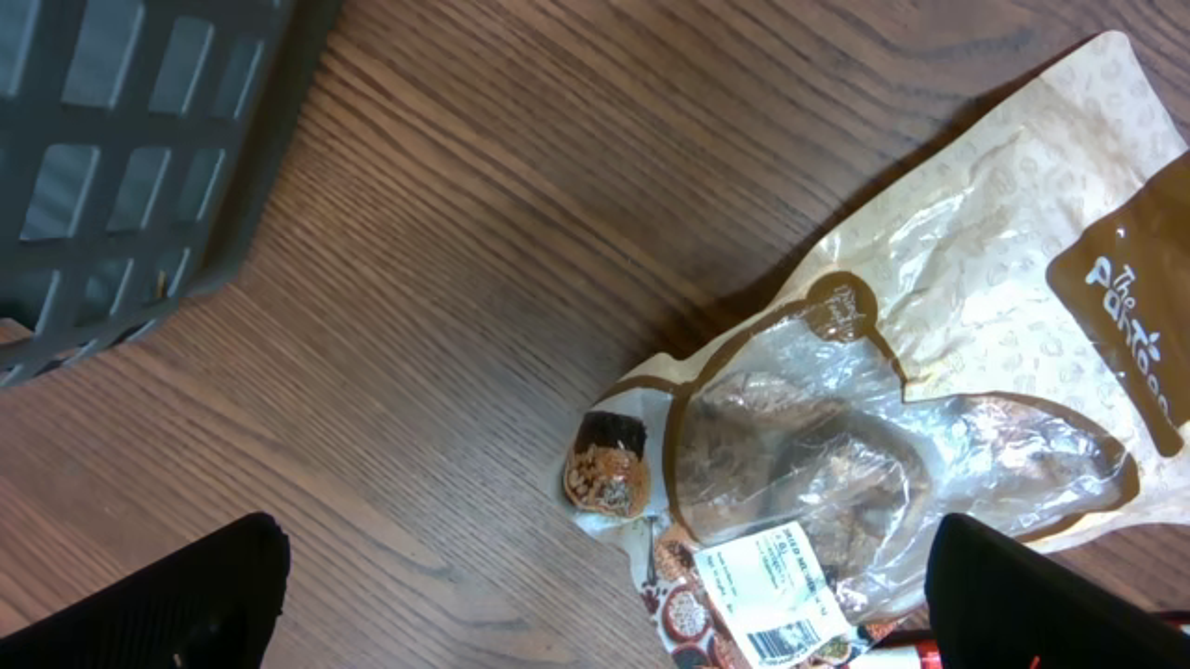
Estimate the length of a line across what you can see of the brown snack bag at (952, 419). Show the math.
Actual size ≈ 13.4 cm
Endpoints: (822, 240), (1048, 551)
Size in pixels = √((1048 − 822)² + (551 − 240)²) = 384 px
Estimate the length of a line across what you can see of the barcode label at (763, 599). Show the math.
Actual size ≈ 3.8 cm
Endpoints: (723, 620), (820, 572)
Size in pixels = √((820 − 723)² + (620 − 572)²) = 108 px
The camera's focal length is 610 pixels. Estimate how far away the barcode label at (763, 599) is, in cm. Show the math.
Distance = focal length × actual size / size in pixels = 610 × 3.8 / 108 = 21.5 cm
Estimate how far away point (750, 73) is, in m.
0.200
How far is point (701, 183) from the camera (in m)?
0.210
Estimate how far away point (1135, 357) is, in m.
0.170
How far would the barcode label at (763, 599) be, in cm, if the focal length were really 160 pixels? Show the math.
Distance = focal length × actual size / size in pixels = 160 × 3.8 / 108 = 5.6 cm
